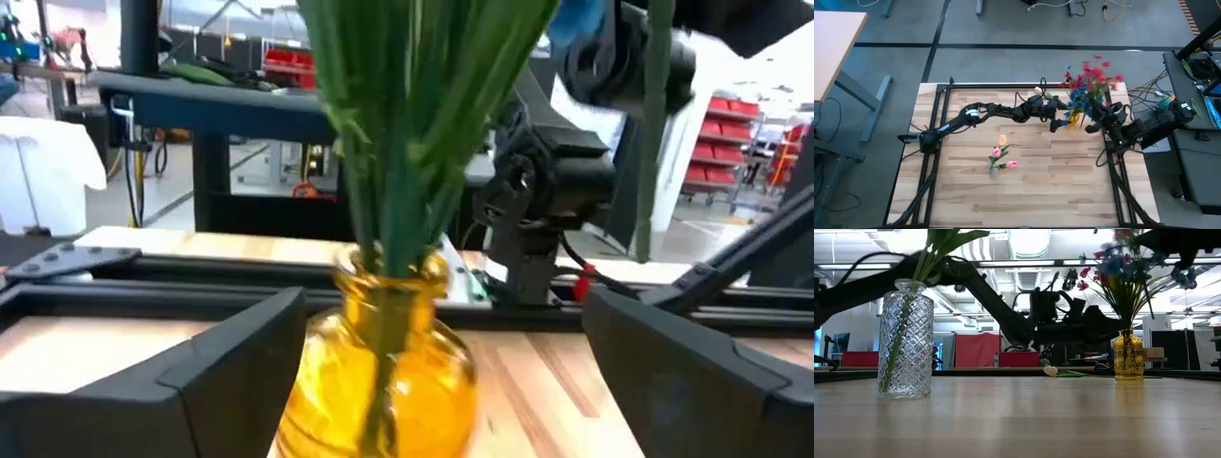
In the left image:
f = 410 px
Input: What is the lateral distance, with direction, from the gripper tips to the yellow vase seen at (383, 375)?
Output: 0.017 metres to the left
